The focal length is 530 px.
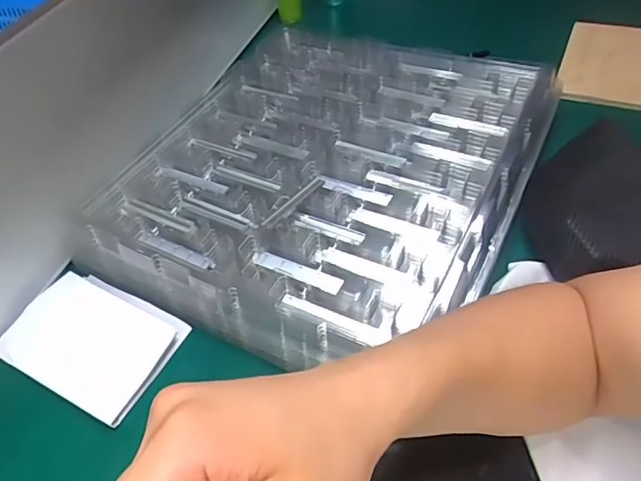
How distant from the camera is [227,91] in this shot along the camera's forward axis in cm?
66.1

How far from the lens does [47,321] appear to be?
0.492 meters

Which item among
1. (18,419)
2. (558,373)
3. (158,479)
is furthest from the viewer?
(18,419)

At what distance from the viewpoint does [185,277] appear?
18.20 inches

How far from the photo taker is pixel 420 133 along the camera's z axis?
1.925 feet

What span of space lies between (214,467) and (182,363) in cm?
28.8

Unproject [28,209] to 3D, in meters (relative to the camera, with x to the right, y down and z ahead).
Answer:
(-0.342, -0.036, 0.597)

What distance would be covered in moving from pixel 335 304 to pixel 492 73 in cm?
36.3

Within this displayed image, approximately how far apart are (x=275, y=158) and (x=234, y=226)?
9.9 centimetres

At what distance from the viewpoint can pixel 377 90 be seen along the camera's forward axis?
2.116 ft

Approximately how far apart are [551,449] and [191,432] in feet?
1.006

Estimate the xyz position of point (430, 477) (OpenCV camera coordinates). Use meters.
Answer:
(0.076, 0.164, 0.370)

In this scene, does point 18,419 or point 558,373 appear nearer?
point 558,373

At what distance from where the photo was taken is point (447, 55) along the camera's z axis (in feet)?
2.162

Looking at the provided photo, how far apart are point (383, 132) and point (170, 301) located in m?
0.295

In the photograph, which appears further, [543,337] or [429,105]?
[429,105]

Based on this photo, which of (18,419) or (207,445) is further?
(18,419)

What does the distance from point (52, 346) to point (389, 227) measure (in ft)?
1.091

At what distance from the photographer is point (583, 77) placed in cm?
70.2

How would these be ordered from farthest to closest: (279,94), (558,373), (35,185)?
(279,94), (35,185), (558,373)

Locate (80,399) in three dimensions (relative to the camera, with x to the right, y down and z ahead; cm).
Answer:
(-20.6, 13.7, 43.9)

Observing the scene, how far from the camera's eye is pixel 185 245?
49.6cm

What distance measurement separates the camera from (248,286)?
44.8cm
